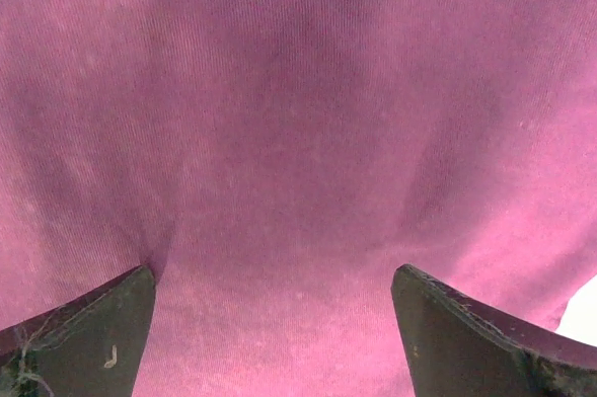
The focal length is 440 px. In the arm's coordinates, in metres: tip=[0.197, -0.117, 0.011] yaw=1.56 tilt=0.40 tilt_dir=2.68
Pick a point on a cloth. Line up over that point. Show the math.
Cloth: at (275, 134)
Going straight down, the gripper lands at: (267, 255)
Error right in the picture ≈ 0.003 m
Error up in the picture ≈ 0.045 m
Picture right, in the arm's axes = (cos(yaw), sin(yaw)) = (cos(1.56), sin(1.56)) = (0.011, 1.000)
Picture up, in the arm's axes = (-sin(yaw), cos(yaw)) = (-1.000, 0.011)
Move = error right * picture right + error up * picture up = 0.003 * (0.011, 1.000) + 0.045 * (-1.000, 0.011) = (-0.045, 0.003) m
New position = tip + move = (0.197, -0.117) + (-0.045, 0.003) = (0.152, -0.114) m
Length of the move = sqrt((-0.045)^2 + 0.003^2) = 0.045 m
Lined up to begin with (within 0.02 m)? 0.045 >= 0.02, so no
